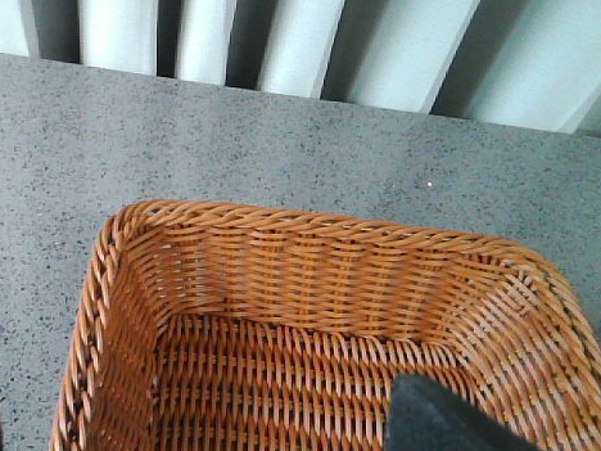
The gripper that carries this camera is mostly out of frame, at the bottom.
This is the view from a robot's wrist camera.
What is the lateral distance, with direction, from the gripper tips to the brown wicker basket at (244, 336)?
Right by 2.2cm.

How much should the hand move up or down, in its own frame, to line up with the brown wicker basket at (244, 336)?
Down by 8.4cm.

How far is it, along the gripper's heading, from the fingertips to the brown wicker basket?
21.1cm.

